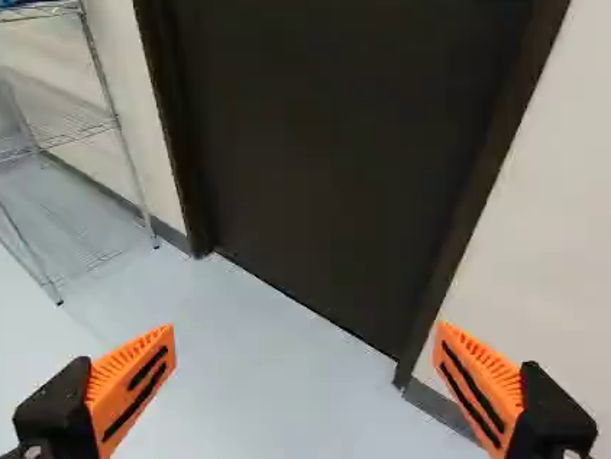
What's the depth of the door at (314, 96) in this frame? Measure in centimeters. A rough figure will do. Answer in a sentence.
Its depth is about 81 centimetres.
Judging from the image, how far is pixel (19, 184) from pixel (255, 89)? Measure in centimeters. A rough figure will do. Tell me briefly.
Close to 180 centimetres.
Guess how far pixel (255, 89) is from the lens. Measure in centimeters. A rough figure will do. Tell me briefly.
About 91 centimetres.
Say how much deeper pixel (19, 184) sits than pixel (219, 222). Measure in centimeters. A rough figure will do. Tell me briefly.
Just about 56 centimetres.
Which one is less deep in the scene, pixel (316, 112) or pixel (116, 296)? Tell me briefly.
Going with pixel (316, 112).
Find the depth of pixel (36, 278). Measure in centimeters. A rough figure will do. Answer in a sentence.
It's 132 centimetres away.
